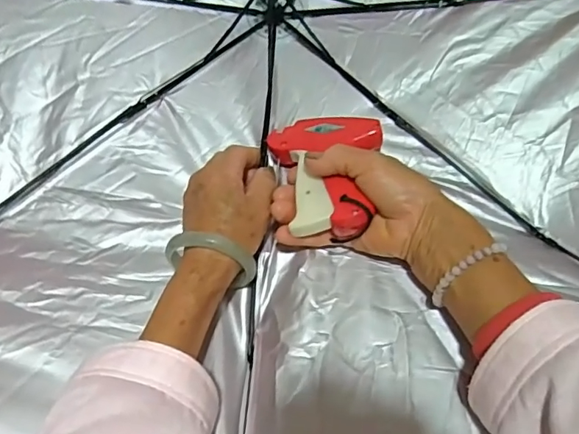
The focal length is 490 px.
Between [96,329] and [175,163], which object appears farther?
[175,163]

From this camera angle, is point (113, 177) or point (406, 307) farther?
point (113, 177)

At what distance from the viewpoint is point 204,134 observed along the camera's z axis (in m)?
0.466

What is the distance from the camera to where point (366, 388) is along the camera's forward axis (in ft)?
1.119

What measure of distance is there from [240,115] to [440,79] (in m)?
0.189

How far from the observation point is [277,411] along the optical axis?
0.343 metres

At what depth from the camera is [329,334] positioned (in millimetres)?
367

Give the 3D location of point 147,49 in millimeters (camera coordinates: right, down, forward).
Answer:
(-138, -163, 484)

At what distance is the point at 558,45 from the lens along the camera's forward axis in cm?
43.0

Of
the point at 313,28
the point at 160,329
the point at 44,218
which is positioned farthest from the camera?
the point at 313,28

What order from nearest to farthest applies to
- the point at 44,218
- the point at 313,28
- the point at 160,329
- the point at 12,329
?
1. the point at 160,329
2. the point at 12,329
3. the point at 44,218
4. the point at 313,28

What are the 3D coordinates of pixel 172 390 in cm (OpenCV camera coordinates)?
(-6.9, 10.3, 29.4)

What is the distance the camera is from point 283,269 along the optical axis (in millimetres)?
405

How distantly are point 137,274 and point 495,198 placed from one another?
0.306 m

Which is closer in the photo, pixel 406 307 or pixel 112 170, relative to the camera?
pixel 406 307

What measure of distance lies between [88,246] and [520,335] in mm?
334

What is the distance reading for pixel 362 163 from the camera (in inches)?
14.59

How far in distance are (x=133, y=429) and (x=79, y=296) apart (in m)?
0.153

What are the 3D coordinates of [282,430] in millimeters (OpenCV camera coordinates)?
(-4, 144, 334)

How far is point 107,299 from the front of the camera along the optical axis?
15.37 inches

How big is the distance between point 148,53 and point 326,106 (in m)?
0.180

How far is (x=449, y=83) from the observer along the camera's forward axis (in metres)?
0.447

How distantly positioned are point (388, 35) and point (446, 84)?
0.254 feet
